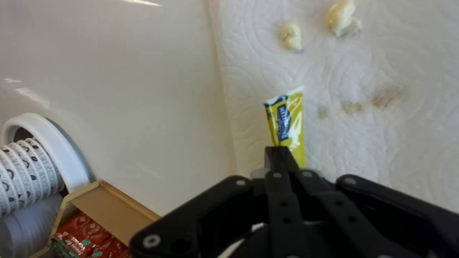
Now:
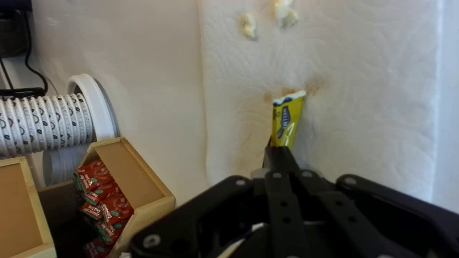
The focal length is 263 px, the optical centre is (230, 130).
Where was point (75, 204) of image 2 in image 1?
out of view
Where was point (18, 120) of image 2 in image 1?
out of view
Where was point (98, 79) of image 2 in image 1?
[50, 117]
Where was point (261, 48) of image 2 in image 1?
[311, 62]
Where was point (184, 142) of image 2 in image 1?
[200, 174]
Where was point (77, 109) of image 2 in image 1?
[34, 158]
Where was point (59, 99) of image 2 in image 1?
[6, 151]
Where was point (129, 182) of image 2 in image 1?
[133, 232]
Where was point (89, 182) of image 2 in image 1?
[81, 247]
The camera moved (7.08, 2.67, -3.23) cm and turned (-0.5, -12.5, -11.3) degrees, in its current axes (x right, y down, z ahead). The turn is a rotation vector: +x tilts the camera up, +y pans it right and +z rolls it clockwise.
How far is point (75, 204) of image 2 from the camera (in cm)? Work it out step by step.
Same point in image 1: out of view, so can't triangulate
Depth by eye ≈ 42.6 cm
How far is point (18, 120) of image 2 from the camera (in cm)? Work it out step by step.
Same point in image 1: out of view, so can't triangulate
Depth by eye ≈ 39.8 cm
